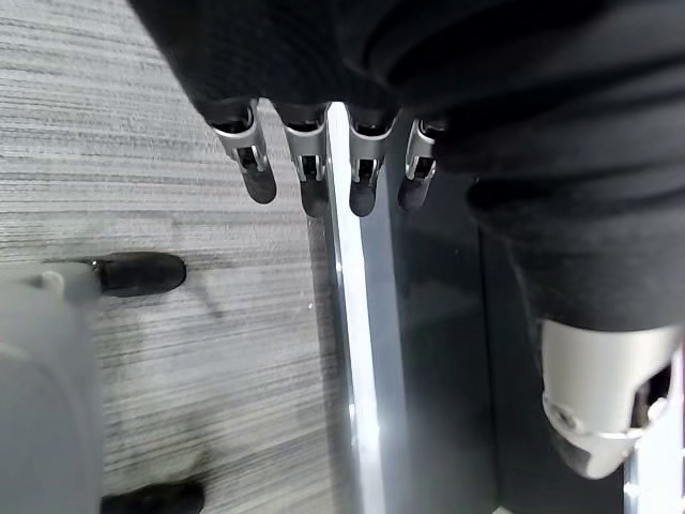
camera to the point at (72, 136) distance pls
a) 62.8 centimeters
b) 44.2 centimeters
b)
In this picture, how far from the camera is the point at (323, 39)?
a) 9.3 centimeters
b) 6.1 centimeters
b)
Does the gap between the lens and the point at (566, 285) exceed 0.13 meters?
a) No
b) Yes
a)
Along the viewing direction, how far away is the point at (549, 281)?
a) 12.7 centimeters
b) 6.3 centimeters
b)
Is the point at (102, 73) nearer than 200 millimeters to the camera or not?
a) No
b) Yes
a)
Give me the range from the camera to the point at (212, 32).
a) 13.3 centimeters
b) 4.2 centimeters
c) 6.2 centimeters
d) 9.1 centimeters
c)
